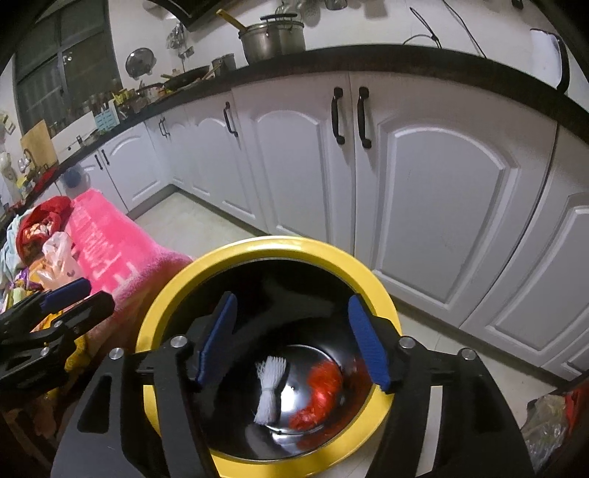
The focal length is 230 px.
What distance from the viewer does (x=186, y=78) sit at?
989 millimetres

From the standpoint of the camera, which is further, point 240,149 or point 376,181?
point 240,149

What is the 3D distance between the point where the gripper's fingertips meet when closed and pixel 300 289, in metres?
0.174

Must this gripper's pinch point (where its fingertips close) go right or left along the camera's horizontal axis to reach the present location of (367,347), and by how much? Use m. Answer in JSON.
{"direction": "right", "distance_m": 0.031}

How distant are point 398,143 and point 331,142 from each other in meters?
0.157

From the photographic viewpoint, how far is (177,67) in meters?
1.440

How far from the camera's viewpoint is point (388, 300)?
7.57 inches

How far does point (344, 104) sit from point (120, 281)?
474 mm

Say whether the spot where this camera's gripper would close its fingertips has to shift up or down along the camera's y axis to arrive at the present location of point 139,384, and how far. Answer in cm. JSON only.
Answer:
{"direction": "down", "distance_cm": 1.7}

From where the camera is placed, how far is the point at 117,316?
0.639 ft

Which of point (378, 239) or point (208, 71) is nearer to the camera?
point (378, 239)

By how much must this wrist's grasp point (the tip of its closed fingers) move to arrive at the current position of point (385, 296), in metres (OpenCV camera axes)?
(0.086, 0.015, 0.068)

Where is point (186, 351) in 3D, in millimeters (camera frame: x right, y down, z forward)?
(-38, 40, 68)

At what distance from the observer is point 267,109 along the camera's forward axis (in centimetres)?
51.9

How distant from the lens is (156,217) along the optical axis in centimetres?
146.1

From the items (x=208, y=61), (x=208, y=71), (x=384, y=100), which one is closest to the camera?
(x=384, y=100)

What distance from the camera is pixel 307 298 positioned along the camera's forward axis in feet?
1.000

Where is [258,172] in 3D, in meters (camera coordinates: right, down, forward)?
(-0.113, -0.230, 0.722)

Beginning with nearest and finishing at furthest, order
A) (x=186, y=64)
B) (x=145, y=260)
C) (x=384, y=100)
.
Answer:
(x=145, y=260) < (x=384, y=100) < (x=186, y=64)

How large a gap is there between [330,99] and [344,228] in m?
0.344

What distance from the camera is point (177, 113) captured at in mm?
862

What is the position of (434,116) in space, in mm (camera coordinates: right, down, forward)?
(234, -207, 276)

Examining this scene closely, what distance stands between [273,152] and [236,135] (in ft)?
0.556

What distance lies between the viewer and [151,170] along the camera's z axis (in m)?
1.443

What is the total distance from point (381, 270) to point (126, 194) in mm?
1760

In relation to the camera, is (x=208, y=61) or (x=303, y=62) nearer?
(x=303, y=62)

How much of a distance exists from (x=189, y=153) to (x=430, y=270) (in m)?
1.154
